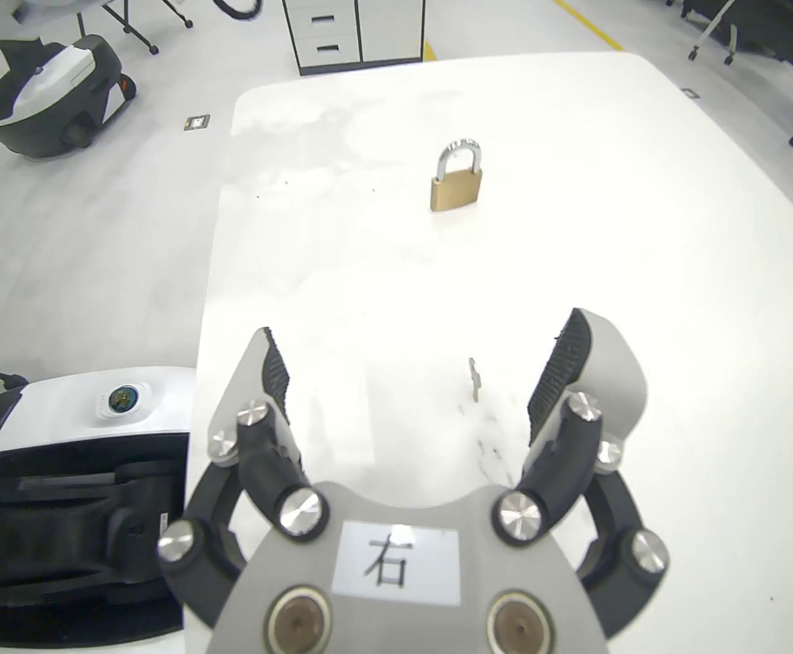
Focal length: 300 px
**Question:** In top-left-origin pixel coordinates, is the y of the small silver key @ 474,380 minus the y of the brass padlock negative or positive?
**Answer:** Positive.

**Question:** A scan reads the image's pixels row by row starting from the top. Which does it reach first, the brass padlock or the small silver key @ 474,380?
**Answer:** The brass padlock.

